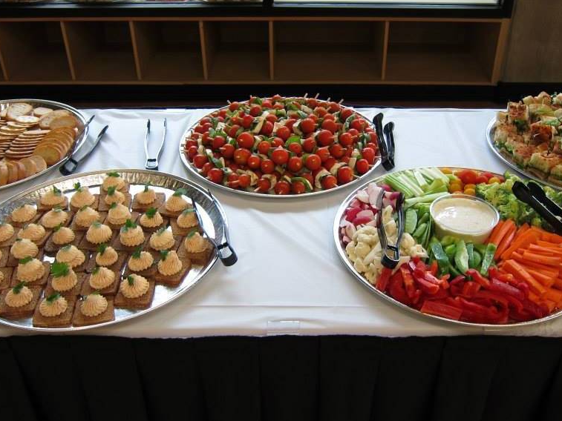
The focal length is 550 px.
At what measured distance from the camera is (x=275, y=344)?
3.53 ft

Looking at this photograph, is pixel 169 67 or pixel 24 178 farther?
pixel 169 67

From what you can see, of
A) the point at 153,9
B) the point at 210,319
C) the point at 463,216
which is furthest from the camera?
the point at 153,9

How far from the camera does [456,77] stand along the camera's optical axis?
138 inches

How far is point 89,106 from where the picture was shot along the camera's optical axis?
11.8 ft

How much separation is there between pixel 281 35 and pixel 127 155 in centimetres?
252

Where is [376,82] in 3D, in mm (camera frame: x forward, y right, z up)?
(3472, 604, 814)

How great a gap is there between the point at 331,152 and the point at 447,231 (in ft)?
1.44

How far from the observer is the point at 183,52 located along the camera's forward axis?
389cm

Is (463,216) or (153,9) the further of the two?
(153,9)

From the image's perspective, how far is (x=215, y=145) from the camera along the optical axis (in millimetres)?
1546

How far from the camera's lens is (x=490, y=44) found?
11.4 feet

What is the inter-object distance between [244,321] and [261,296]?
0.07 m

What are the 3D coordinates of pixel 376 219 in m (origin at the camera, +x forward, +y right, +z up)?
(1.28, 0.22, -0.02)

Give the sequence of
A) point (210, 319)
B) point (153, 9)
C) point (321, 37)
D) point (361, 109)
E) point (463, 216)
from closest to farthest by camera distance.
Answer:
point (210, 319) → point (463, 216) → point (361, 109) → point (153, 9) → point (321, 37)

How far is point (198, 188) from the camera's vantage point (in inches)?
57.0

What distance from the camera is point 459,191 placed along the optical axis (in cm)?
139

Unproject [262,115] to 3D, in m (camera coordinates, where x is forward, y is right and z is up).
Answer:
(1.63, -0.05, 0.28)

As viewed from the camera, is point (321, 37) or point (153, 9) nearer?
point (153, 9)

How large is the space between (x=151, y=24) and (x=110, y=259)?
283 centimetres

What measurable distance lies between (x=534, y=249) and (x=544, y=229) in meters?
0.10

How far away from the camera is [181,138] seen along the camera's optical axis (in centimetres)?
169

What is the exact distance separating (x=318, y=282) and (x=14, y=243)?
0.68 meters
